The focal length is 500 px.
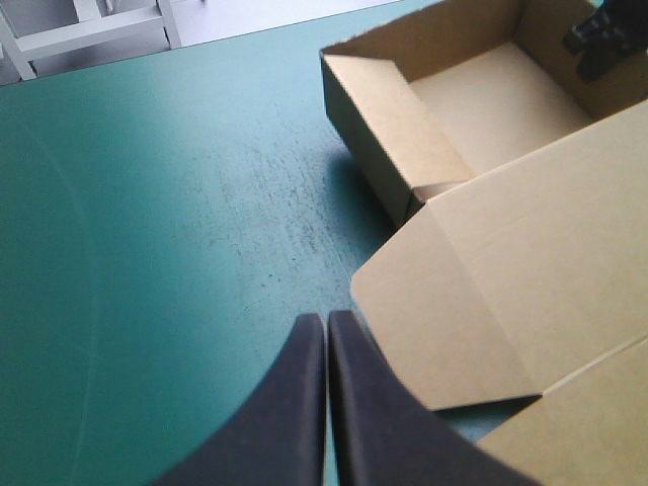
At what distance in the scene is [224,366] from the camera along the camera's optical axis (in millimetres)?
456

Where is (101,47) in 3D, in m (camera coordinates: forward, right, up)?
(2.225, -0.960, 0.754)

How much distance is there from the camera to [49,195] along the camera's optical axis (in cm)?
58.4

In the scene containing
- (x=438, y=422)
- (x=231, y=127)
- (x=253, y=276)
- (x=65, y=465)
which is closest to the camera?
(x=438, y=422)

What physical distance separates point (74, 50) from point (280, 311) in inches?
85.43

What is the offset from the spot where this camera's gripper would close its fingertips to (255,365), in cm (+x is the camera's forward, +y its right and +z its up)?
(33.6, -6.0, -10.2)

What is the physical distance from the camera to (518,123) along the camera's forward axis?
0.574 m

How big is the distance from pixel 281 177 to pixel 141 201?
163 millimetres

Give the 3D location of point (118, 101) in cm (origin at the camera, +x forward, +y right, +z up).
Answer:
(68.3, -27.2, 15.8)

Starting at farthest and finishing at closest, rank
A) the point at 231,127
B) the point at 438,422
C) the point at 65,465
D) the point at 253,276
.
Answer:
1. the point at 231,127
2. the point at 253,276
3. the point at 65,465
4. the point at 438,422

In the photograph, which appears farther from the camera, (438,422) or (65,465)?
(65,465)

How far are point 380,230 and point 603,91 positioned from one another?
0.284m

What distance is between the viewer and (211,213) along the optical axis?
56.4 cm

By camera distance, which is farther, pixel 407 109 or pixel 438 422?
pixel 407 109

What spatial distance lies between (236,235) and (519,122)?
0.345 m

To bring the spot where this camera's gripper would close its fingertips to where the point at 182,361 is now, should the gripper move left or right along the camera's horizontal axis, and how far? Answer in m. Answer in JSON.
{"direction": "left", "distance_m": 0.127}

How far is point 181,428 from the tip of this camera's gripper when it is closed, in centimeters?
35.7

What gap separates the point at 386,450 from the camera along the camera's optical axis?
6.5 centimetres

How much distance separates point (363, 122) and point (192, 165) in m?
0.235

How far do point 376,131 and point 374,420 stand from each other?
416 mm

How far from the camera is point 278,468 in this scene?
0.201 feet

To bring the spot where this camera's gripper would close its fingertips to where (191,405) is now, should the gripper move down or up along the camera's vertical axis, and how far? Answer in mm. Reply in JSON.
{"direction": "down", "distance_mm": 131}

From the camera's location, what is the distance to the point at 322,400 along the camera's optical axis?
96 millimetres

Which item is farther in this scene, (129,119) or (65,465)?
(129,119)

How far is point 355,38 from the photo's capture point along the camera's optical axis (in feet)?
1.748

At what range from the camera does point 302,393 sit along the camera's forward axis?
0.082 m

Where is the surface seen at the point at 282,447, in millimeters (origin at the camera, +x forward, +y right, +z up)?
(67, -5, -30)
